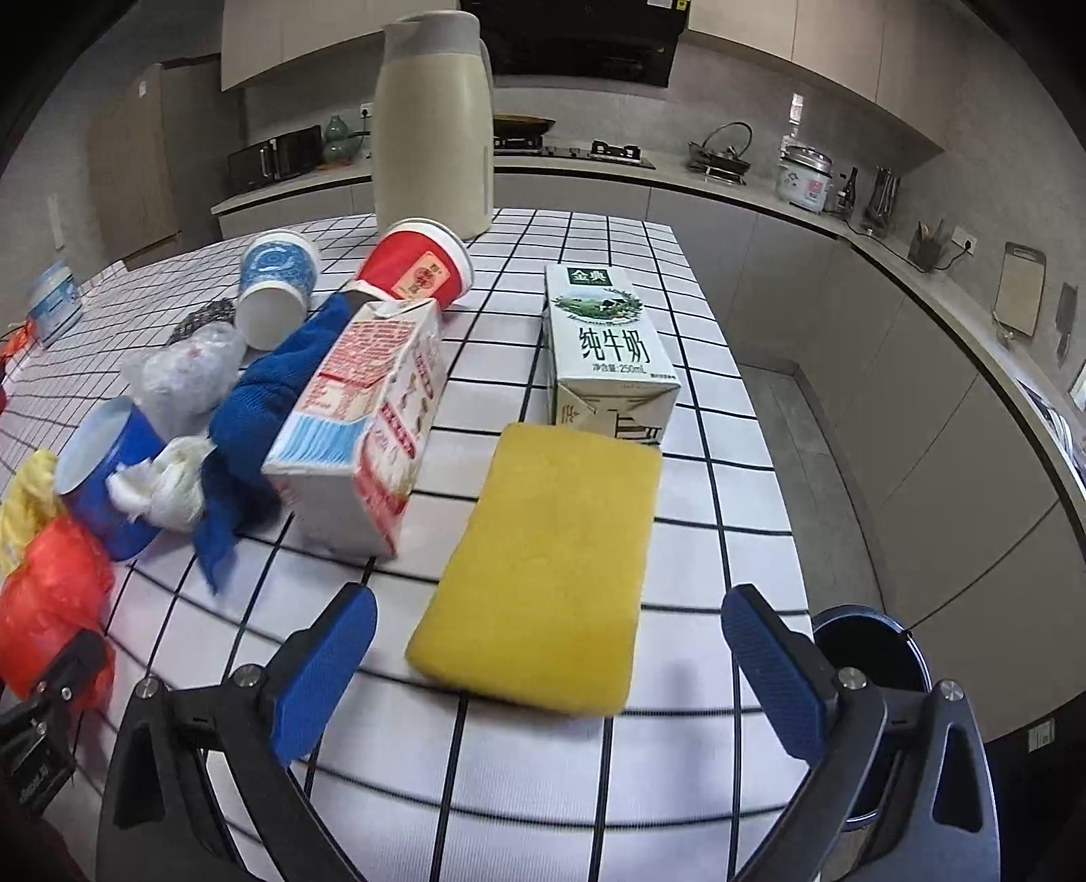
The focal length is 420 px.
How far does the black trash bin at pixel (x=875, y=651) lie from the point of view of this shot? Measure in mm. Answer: approx. 336 millimeters
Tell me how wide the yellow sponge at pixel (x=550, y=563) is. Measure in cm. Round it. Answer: approx. 6 centimeters
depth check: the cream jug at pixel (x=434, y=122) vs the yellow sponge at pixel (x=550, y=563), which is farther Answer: the cream jug
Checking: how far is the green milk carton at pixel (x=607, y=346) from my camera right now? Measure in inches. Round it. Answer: approx. 7 inches
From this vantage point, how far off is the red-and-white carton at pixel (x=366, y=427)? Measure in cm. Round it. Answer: approx. 13 centimeters
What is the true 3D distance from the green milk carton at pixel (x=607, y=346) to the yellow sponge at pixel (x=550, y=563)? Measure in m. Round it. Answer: approx. 0.10 meters
